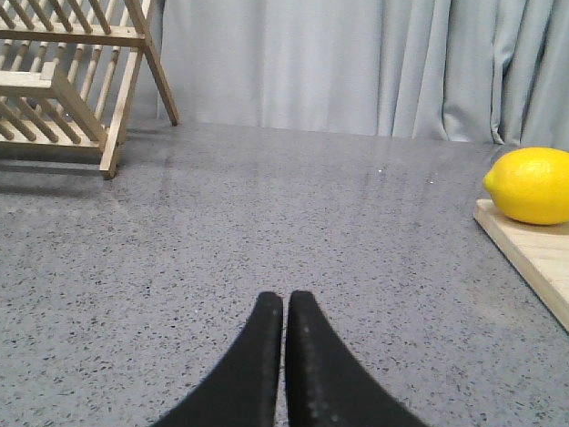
### Which is farther from the spot the photo was taken from, the spot at pixel <441, 90> or the spot at pixel <535, 153>?
spot at pixel <441, 90>

### depth check: the spot at pixel <244, 269> vs the spot at pixel <181, 112>, which is farther
spot at pixel <181, 112>

### The spot at pixel <337, 296> and the spot at pixel <400, 346>: which of them is farther from the lens?
spot at pixel <337, 296>

### From the spot at pixel <337, 296>, how far is the spot at pixel <181, 112>? I need it in millimeters.
553

